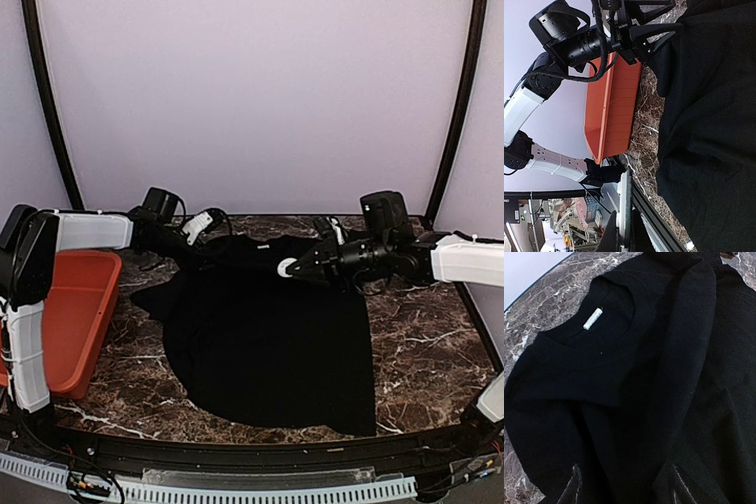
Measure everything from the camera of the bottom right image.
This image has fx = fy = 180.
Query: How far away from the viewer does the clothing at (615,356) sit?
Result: approximately 19.1 centimetres
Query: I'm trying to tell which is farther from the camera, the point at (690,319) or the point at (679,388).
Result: the point at (690,319)
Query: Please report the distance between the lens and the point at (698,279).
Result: approximately 20.8 centimetres
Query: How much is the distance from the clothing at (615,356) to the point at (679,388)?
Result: approximately 8.2 centimetres
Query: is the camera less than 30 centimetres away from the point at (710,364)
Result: yes
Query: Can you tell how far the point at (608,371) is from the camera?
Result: approximately 18.2 centimetres
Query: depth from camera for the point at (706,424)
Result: approximately 16.8 centimetres
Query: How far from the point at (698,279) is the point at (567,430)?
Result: approximately 24.1 centimetres
